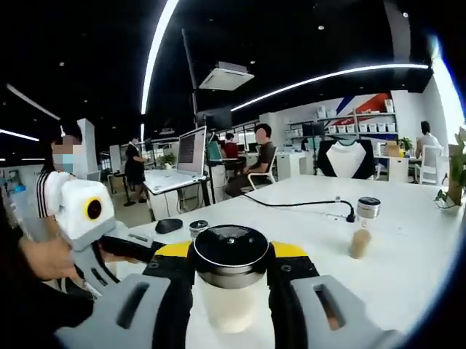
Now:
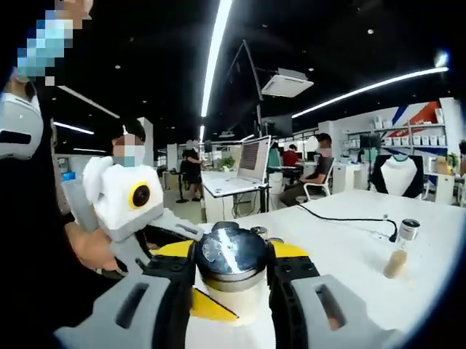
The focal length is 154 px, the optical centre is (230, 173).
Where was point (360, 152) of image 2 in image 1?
[303, 140]
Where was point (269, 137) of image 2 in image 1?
[204, 128]
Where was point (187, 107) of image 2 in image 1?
[128, 105]
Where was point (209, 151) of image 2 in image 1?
[150, 149]
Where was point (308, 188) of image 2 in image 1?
[252, 178]
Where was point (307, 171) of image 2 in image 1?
[250, 162]
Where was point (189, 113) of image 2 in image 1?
[130, 111]
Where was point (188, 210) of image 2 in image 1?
[136, 212]
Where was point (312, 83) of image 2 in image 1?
[253, 76]
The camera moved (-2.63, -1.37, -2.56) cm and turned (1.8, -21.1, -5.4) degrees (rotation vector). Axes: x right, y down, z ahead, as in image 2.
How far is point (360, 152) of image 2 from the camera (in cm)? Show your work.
Match in image 1: (303, 140)
Lens distortion: too large to triangulate
Estimated depth ≈ 376.3 cm
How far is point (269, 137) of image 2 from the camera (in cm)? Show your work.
Match in image 1: (204, 128)
Lens distortion: small
Without the rotation = (204, 128) rotated by (-1.8, 21.1, 5.4) degrees = (265, 133)
Shift in x = 265 − 269 = -4 px, too small to triangulate
Estimated depth ≈ 73.6 cm
